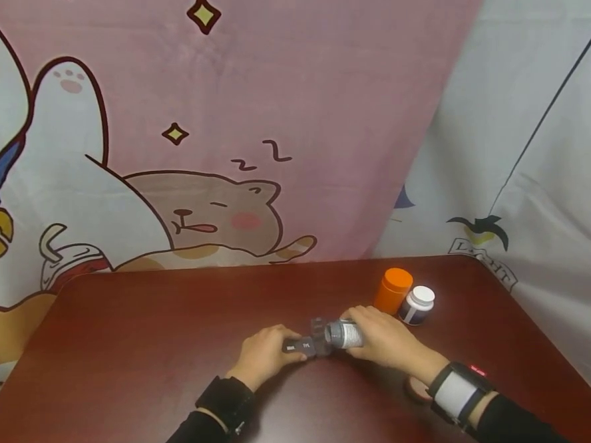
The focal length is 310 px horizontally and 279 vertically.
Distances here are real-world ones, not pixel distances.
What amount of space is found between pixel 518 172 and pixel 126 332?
2.765ft

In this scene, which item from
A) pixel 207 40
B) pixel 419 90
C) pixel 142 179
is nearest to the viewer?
pixel 207 40

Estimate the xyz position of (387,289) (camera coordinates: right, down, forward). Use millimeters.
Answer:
(180, 147, 612)

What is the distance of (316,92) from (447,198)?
0.399 meters

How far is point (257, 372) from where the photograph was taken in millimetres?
440

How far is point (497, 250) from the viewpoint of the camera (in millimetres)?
730

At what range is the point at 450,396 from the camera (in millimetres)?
396

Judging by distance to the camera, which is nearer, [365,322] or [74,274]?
[365,322]

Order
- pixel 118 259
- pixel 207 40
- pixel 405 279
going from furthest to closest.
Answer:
1. pixel 118 259
2. pixel 405 279
3. pixel 207 40

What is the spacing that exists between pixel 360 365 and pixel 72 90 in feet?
2.208

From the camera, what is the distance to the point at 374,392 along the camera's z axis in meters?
0.536

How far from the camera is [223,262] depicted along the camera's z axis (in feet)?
2.424

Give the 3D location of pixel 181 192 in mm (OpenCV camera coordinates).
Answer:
(-218, -61, 573)

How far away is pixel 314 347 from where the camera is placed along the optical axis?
56.2cm

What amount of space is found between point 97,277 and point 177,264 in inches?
7.59

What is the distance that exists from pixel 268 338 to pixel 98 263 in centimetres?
47.9

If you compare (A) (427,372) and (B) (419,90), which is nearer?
(A) (427,372)

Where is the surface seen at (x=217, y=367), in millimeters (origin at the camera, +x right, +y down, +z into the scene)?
(-140, 291, 540)

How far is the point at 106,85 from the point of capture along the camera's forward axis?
16.56 inches

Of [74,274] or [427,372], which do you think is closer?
[427,372]

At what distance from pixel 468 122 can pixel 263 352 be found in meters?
0.556

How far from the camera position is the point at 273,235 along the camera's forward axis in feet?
2.234

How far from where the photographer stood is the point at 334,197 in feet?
2.075
